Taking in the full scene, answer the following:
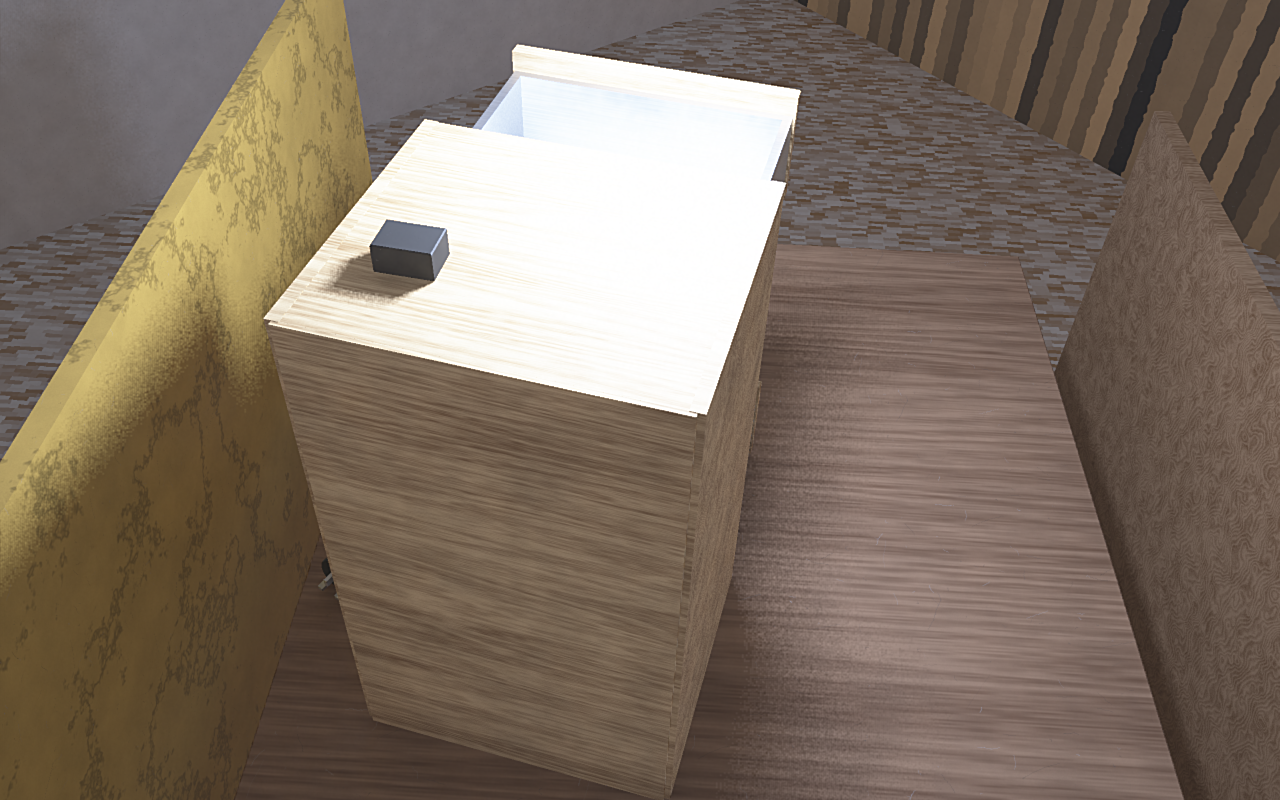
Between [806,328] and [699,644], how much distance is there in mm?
610

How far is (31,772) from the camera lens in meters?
0.780

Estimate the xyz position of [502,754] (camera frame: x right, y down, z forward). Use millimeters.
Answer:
(-125, 321, 1030)

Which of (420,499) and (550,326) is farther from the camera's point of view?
(420,499)

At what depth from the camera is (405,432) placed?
75.4cm

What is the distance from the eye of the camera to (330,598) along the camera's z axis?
1152 mm

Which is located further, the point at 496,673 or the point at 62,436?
the point at 496,673

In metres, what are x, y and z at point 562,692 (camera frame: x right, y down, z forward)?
(-0.063, 0.238, 0.927)

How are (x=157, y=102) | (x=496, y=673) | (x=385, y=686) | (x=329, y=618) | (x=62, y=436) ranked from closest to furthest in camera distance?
1. (x=62, y=436)
2. (x=496, y=673)
3. (x=385, y=686)
4. (x=329, y=618)
5. (x=157, y=102)

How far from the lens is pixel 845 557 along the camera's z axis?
47.50 inches

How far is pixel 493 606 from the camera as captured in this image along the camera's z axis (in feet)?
2.848

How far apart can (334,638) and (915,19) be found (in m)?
3.285

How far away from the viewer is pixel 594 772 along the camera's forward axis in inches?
39.57

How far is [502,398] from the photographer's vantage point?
705 millimetres

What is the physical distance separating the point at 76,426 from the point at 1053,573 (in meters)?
0.937

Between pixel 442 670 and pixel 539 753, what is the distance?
127 mm

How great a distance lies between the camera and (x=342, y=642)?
1.115 meters
